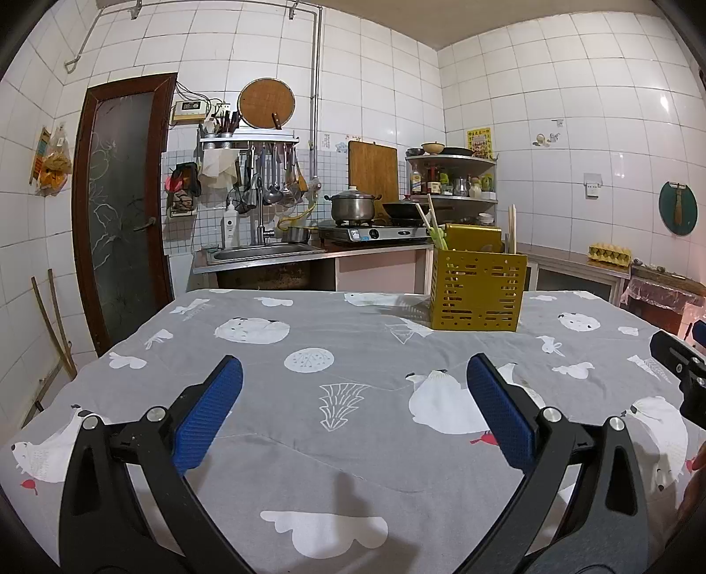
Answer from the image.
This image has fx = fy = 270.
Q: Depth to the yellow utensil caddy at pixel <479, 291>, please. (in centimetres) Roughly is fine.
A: Looks like 40cm.
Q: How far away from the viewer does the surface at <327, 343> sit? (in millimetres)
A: That's 373mm.
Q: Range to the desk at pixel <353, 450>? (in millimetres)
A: The camera is 190mm from the desk at pixel <353, 450>.
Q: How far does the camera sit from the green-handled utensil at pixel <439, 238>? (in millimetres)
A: The camera is 387mm from the green-handled utensil at pixel <439, 238>.
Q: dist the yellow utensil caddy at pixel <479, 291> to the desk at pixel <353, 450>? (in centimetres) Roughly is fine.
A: I get 31cm.
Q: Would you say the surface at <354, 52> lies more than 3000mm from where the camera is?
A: No
